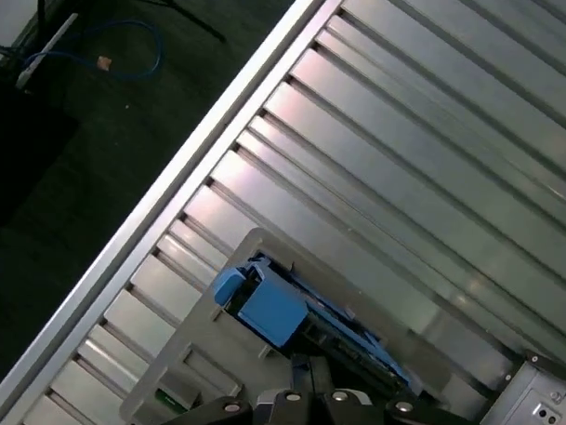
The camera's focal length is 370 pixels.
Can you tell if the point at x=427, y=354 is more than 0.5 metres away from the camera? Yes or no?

no

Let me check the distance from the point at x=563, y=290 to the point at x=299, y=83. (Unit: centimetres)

My estimate is 30.3 centimetres.

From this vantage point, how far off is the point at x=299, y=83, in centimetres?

Estimated at 34.0 centimetres.

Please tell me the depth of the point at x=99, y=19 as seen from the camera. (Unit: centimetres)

Close to 116.9 centimetres.

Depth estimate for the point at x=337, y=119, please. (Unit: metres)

Looks like 0.337 metres.

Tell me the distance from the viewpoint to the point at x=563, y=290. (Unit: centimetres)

About 32.2 centimetres.

